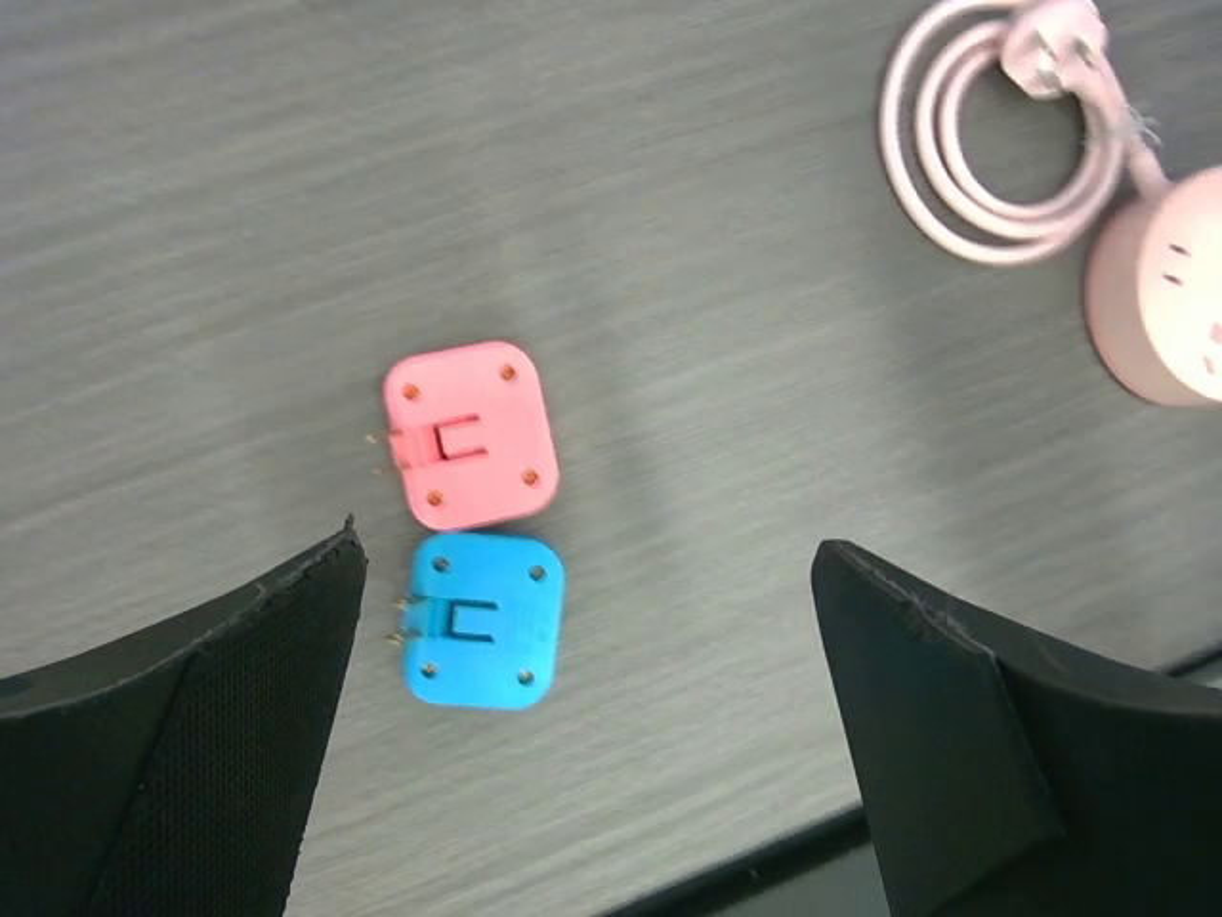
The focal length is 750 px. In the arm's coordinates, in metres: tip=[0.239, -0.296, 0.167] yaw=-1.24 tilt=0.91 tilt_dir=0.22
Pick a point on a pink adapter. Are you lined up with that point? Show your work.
Pink adapter: at (472, 449)
Spot straight below the gripper: (544, 516)
Gap right in the image ≈ -0.028 m
Gap up in the image ≈ 0.026 m
Image right, in the arm's axes = (cos(yaw), sin(yaw)) = (cos(-1.24), sin(-1.24)) = (0.325, -0.946)
Image up, in the arm's axes = (-sin(yaw), cos(yaw)) = (0.946, 0.325)
Move = gap right * image right + gap up * image up = -0.028 * (0.325, -0.946) + 0.026 * (0.946, 0.325) = (0.015, 0.035) m
Target = tip + move = (0.239, -0.296) + (0.015, 0.035) = (0.254, -0.261) m
Length of the move = sqrt(0.015^2 + 0.035^2) = 0.038 m
Lined up (within 0.02 m)? 0.038 >= 0.02, so no
